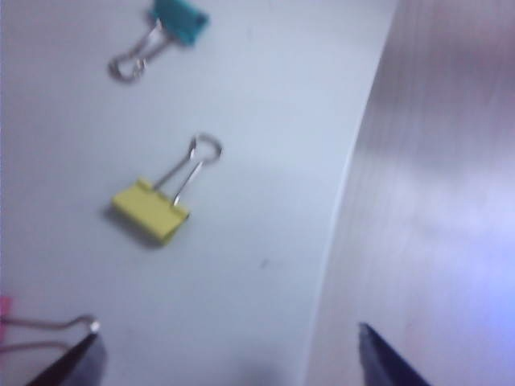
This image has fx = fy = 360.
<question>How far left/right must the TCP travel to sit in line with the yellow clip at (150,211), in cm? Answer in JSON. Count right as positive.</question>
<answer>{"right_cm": -3.4}</answer>
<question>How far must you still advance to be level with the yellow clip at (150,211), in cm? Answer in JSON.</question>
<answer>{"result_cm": 5.3}</answer>
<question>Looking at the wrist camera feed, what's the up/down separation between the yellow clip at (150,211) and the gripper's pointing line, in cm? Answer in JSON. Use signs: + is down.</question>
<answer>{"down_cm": -0.6}</answer>
